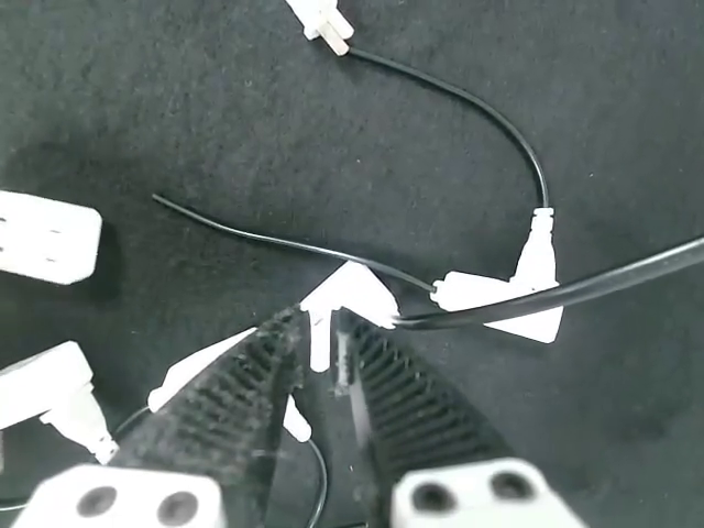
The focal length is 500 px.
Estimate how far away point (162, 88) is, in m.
0.217
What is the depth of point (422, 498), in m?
0.075
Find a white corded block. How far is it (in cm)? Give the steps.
Location: (50, 237)
Opposite edges: (37, 277), (54, 200)
Span in pixels = √((54 − 37)² + (277 − 200)²) = 79 px
True span ≈ 3.3 cm
Depth = focal length × true span / span in pixels = 500 × 3.3 / 79 = 20.9 cm
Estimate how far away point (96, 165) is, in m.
0.219
